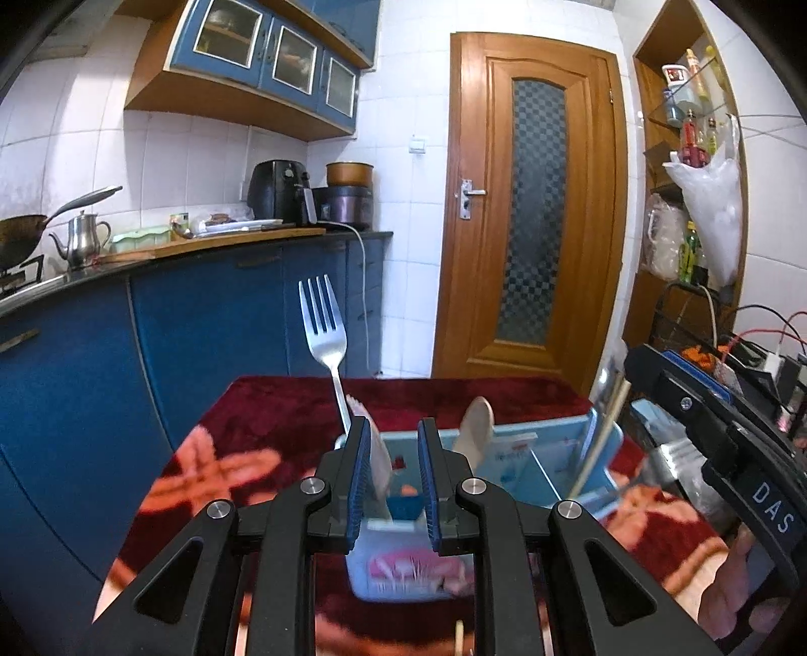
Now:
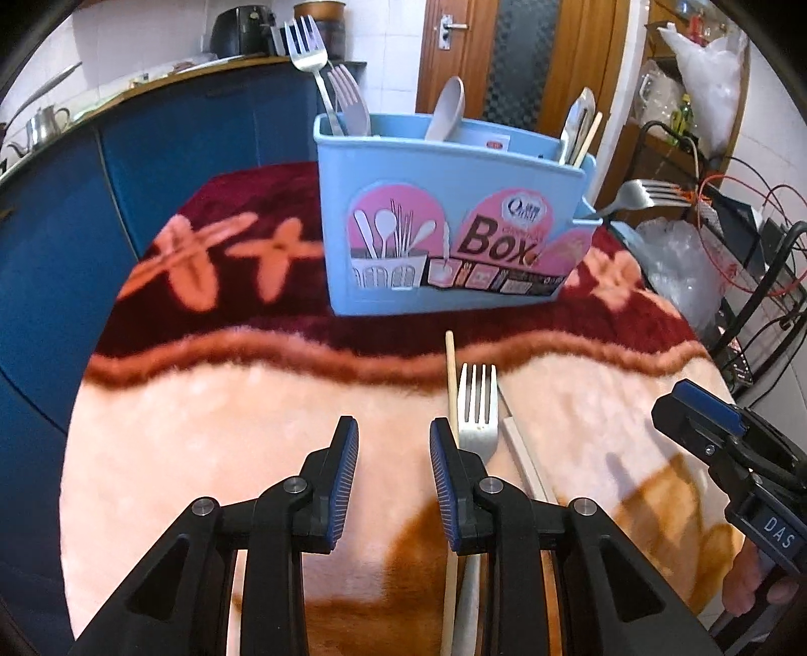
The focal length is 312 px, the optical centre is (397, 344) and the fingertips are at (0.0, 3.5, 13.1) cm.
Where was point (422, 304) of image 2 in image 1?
[437, 597]
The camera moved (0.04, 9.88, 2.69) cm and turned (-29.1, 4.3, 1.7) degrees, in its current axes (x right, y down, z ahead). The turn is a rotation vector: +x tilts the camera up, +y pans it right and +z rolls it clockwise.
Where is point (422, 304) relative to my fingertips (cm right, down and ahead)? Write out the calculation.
Same point in image 1: (437, 597)
Lens distortion: too large to triangulate
Estimated depth ~ 20.1 cm
Right of the camera ~ 1.7 cm
Down from the camera ~ -2.7 cm
From the fingertips = (right, down, depth) - fingertips = (1.7, -2.7, 20.1) - (0.0, 3.5, 13.1) = (1.7, -6.2, 7.0) cm
Between the fingers? no
